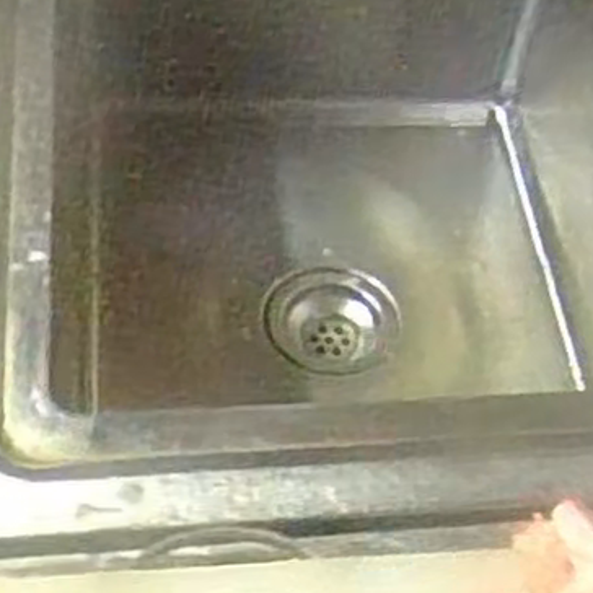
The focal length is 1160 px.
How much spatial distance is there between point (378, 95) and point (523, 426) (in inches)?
21.81

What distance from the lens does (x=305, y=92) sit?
1090 mm

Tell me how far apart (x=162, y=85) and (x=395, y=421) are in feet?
1.687

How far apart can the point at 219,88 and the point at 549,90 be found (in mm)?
299

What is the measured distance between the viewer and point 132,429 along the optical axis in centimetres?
58.8

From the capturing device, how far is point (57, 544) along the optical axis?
21.36 inches

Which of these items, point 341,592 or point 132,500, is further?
point 132,500

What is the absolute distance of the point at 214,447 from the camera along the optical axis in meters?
0.588

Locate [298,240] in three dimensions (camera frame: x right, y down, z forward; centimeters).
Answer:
(0.2, -4.9, 101.6)

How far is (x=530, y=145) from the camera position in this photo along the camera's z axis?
107.7 centimetres

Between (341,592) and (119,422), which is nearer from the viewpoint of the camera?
(341,592)

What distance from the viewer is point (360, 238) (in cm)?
102.6

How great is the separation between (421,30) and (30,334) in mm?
603

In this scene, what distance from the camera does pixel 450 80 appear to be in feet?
3.603

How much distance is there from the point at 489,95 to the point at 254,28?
0.228m

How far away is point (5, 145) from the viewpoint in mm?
701

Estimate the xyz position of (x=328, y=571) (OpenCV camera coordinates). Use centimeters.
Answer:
(1.4, 12.5, 52.0)

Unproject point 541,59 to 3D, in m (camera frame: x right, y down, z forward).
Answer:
(0.220, -0.212, 1.047)

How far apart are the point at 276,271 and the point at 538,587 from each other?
520 millimetres

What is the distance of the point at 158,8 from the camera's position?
39.14 inches
